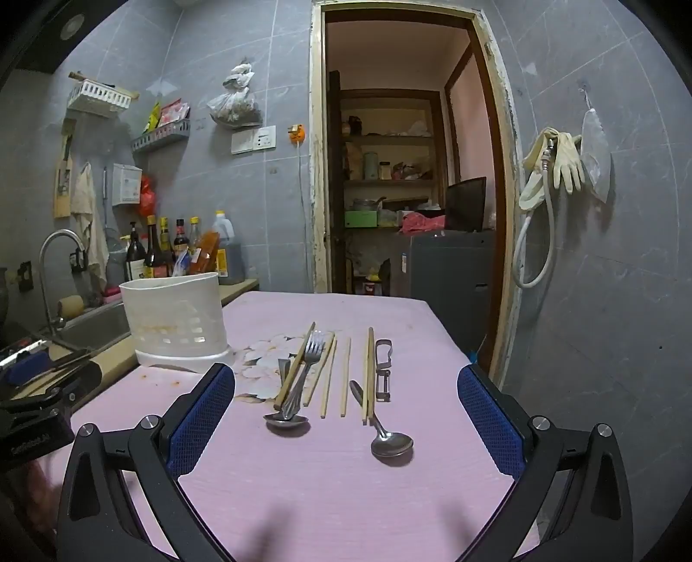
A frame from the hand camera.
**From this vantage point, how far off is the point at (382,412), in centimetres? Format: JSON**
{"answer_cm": 24.8}

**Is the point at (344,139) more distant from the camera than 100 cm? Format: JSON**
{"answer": true}

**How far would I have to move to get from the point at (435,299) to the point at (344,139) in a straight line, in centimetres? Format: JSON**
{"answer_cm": 148.5}

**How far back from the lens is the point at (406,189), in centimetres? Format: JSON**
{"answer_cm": 201.6}

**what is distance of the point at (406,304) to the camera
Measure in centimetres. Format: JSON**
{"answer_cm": 59.5}

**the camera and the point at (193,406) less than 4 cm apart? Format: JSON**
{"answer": false}

